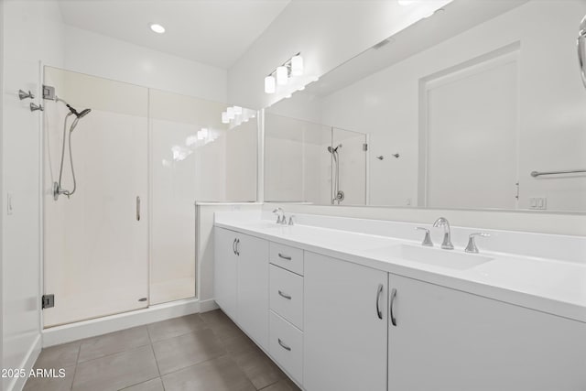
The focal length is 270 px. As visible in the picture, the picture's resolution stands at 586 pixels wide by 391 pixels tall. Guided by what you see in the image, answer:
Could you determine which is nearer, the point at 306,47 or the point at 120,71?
the point at 306,47

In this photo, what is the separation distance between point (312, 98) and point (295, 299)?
1.52 metres

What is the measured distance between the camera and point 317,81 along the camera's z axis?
80.8 inches

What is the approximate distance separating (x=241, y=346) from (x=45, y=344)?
1.33 m

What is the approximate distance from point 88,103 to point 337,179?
2.25 m

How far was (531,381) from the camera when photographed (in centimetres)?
59

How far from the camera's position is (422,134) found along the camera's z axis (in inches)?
53.8

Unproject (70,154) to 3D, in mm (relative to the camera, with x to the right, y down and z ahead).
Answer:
(-1792, -331, 2143)

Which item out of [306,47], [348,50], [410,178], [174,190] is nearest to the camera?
[410,178]

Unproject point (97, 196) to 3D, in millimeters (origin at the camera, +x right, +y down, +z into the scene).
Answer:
(-1694, 8, 2311)

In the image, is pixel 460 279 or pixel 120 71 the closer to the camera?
pixel 460 279

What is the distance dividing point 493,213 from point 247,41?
2872 millimetres

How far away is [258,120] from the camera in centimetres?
287

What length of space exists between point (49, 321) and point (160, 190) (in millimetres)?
1241

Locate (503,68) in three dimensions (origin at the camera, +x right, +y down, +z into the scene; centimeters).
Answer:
(84, -51, 106)

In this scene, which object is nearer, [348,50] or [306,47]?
[348,50]

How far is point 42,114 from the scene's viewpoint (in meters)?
1.86

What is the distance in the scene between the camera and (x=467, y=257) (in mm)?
1048

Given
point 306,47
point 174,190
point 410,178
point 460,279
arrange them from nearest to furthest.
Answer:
point 460,279, point 410,178, point 306,47, point 174,190

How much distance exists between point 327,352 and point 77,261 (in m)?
2.22

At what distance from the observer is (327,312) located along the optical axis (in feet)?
3.70

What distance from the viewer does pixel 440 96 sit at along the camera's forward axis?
4.23ft

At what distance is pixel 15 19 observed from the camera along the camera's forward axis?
1366 mm
